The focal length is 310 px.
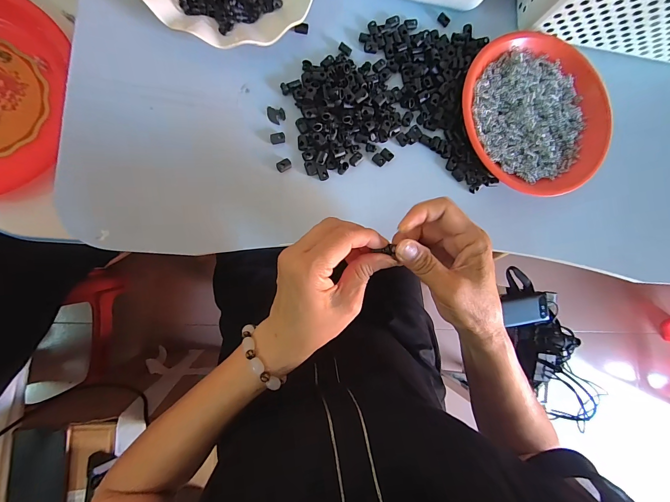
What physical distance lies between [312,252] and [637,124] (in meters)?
0.639

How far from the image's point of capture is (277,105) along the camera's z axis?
1.087 ft

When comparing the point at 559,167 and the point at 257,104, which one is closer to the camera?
the point at 257,104

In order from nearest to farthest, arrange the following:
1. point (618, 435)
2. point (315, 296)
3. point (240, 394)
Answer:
1. point (315, 296)
2. point (240, 394)
3. point (618, 435)

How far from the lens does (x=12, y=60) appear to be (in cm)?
33.7

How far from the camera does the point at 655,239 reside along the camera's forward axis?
51.3cm

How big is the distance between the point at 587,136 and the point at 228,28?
0.432 m

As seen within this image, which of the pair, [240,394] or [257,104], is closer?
[240,394]

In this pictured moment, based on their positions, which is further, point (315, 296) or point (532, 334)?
point (532, 334)

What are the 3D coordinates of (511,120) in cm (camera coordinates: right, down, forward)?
(21.3, -15.7, 37.4)

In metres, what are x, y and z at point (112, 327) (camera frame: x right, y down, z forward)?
(-0.570, 0.197, 0.796)

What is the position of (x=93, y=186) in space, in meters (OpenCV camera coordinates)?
(-0.216, -0.058, 0.278)

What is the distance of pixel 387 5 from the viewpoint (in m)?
0.362

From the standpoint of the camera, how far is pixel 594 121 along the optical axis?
0.381 m

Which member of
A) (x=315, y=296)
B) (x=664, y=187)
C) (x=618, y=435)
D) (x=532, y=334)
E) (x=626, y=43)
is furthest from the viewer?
(x=618, y=435)

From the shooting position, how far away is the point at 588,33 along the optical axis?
381 millimetres

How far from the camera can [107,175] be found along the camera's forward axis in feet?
0.924

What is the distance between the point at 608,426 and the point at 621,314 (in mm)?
629

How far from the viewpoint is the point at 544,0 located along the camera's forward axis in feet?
1.148

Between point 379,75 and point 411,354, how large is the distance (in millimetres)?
391

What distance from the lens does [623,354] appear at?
4.025 feet

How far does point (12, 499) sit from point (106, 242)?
492 mm

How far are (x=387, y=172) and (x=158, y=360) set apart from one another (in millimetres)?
723
